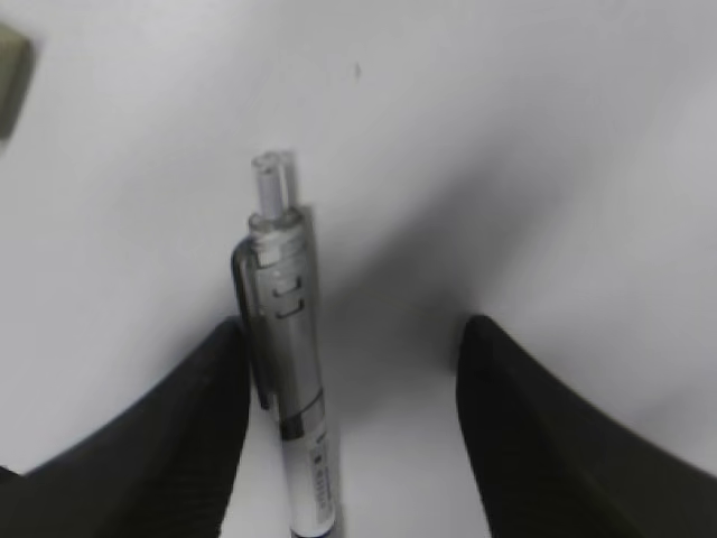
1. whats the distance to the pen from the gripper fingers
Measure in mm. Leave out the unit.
16
